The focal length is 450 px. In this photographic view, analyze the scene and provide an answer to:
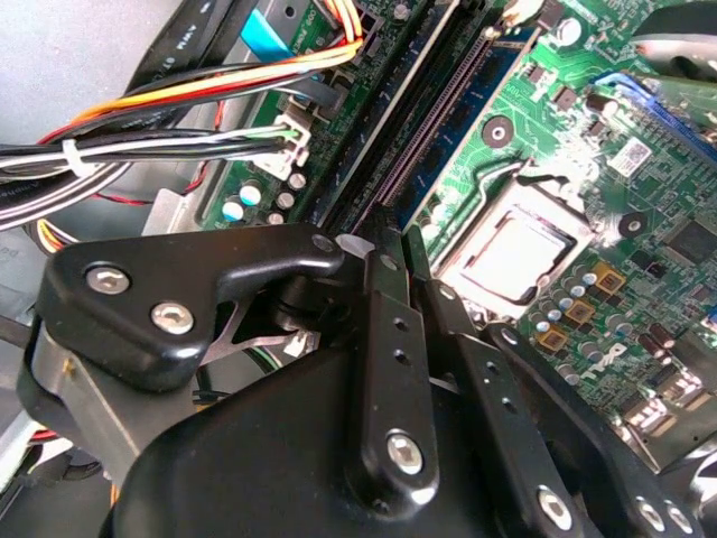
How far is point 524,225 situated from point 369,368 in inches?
4.88

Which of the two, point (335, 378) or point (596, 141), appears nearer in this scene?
point (335, 378)

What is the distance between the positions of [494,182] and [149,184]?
14.1 centimetres

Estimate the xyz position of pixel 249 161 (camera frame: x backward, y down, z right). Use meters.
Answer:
(-0.165, -0.039, -0.040)

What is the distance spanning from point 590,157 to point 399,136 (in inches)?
3.02

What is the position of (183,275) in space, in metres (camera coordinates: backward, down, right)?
(-0.083, 0.002, -0.033)

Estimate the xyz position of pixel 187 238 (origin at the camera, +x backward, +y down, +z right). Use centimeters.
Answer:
(-9.3, -0.6, -3.6)

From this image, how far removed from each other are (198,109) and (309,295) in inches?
3.89

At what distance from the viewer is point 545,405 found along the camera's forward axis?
10.3 centimetres

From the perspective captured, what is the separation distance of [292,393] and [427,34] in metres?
0.106

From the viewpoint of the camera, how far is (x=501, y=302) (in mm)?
197

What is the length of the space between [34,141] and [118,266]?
140 millimetres

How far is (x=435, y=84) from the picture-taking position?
0.494ft

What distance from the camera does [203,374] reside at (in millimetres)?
231

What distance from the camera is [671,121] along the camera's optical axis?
155 mm

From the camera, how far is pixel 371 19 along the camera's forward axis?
0.430 ft

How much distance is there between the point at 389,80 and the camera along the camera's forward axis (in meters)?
0.145

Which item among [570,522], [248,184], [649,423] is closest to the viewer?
[570,522]

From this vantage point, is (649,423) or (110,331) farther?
(649,423)

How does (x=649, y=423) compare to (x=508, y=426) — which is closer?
(x=508, y=426)

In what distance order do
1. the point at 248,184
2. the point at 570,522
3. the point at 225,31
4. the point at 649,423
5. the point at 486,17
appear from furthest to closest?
1. the point at 649,423
2. the point at 248,184
3. the point at 486,17
4. the point at 225,31
5. the point at 570,522

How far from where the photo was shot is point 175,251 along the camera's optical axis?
3.45 inches

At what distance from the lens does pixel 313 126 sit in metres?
0.154
